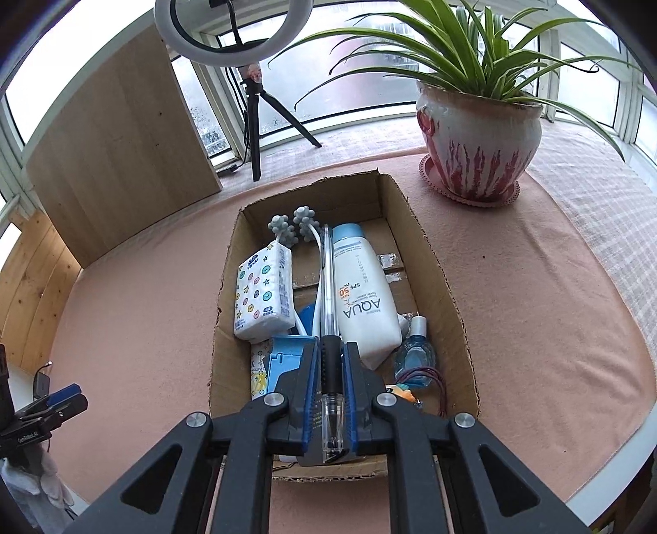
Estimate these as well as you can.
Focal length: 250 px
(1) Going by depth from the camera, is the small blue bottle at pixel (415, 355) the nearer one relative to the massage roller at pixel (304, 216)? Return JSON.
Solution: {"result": true}
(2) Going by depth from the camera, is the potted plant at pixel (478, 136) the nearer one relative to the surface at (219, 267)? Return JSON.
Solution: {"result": true}
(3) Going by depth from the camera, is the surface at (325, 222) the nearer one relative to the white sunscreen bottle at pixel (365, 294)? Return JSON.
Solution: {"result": false}
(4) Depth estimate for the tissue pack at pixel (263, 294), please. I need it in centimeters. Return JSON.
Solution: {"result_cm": 18.6}
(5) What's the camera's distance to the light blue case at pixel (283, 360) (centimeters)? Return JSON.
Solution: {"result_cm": 18.4}
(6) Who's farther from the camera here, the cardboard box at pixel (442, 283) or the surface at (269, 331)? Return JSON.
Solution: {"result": "surface at (269, 331)"}
